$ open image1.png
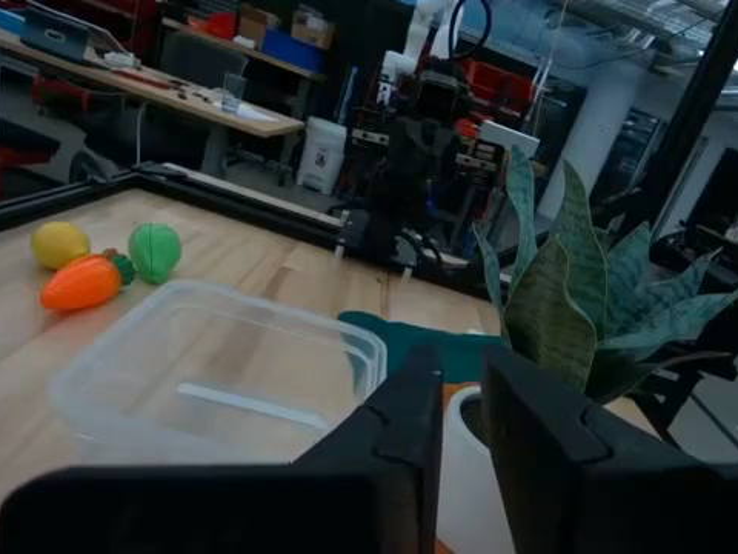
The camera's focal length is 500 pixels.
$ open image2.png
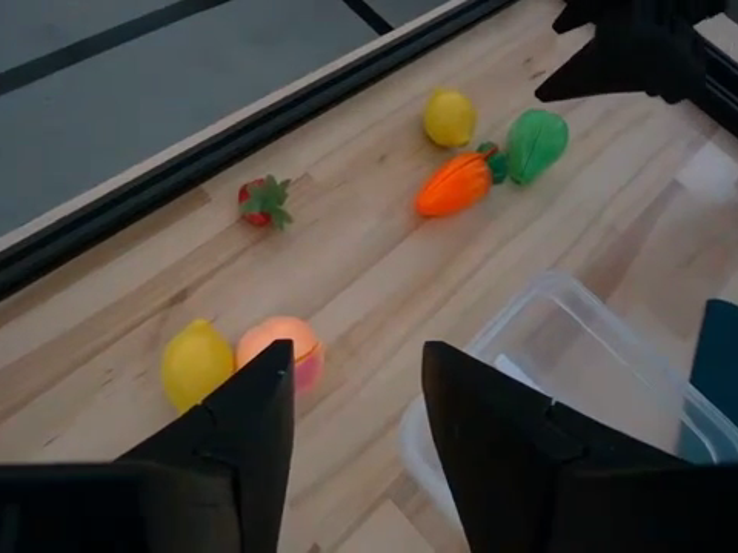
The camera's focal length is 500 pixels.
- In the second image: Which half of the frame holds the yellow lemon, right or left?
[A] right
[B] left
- B
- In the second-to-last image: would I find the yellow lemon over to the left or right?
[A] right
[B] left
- B
